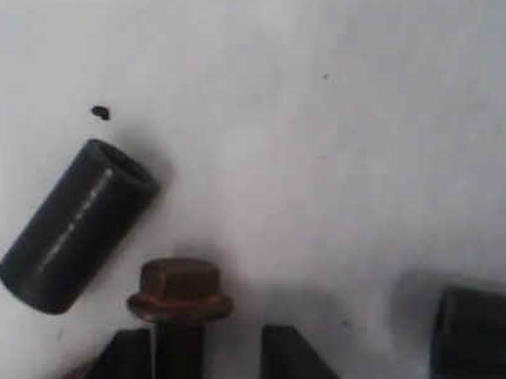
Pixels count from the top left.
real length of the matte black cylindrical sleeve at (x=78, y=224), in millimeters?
The length of the matte black cylindrical sleeve at (x=78, y=224) is about 35 mm.
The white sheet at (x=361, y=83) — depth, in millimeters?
The camera is separated from the white sheet at (x=361, y=83) by 114 mm.
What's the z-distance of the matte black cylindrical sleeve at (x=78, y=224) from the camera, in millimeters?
The distance from the camera to the matte black cylindrical sleeve at (x=78, y=224) is 114 mm.
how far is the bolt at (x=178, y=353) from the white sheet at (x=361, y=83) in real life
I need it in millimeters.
Measured in 3D, the distance from the white sheet at (x=361, y=83) to the bolt at (x=178, y=353) is 60 mm.
